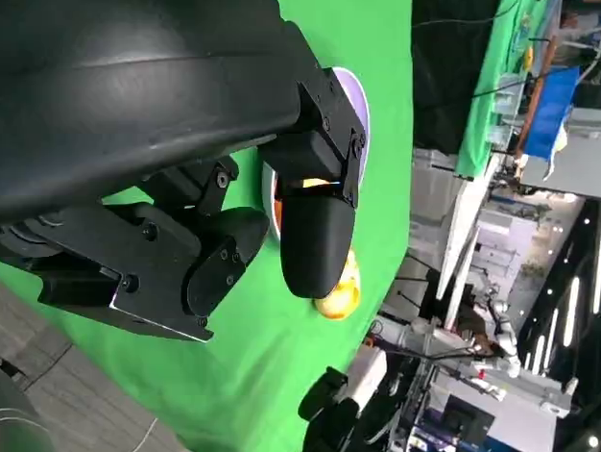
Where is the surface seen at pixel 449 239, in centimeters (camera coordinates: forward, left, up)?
(156.4, -62.2, -5.8)

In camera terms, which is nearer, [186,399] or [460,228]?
[186,399]

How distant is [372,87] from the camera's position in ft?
1.653

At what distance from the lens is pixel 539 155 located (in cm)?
113.7

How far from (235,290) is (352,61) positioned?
0.958ft

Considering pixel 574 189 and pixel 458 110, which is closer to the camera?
pixel 458 110

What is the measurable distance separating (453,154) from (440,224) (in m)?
0.465

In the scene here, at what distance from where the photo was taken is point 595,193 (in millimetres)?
1368

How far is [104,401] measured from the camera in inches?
45.87

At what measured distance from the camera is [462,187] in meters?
1.301

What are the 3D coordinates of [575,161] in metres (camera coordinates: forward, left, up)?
(1.442, -1.074, 0.255)

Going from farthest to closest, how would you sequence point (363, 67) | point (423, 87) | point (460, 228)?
point (460, 228), point (423, 87), point (363, 67)

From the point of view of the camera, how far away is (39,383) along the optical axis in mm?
975

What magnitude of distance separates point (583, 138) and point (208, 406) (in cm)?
174.1

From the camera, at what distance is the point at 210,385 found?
0.362 metres

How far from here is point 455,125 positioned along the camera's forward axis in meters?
1.061

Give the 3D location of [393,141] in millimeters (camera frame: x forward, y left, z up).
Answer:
(634, -156, 142)

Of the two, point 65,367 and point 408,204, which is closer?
point 408,204

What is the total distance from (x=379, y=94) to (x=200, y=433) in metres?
0.474

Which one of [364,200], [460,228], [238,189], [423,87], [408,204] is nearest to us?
[238,189]

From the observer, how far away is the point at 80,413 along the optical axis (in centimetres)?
110.1

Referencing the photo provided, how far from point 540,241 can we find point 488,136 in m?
4.153

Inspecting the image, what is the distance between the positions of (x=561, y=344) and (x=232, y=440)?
531.3 cm
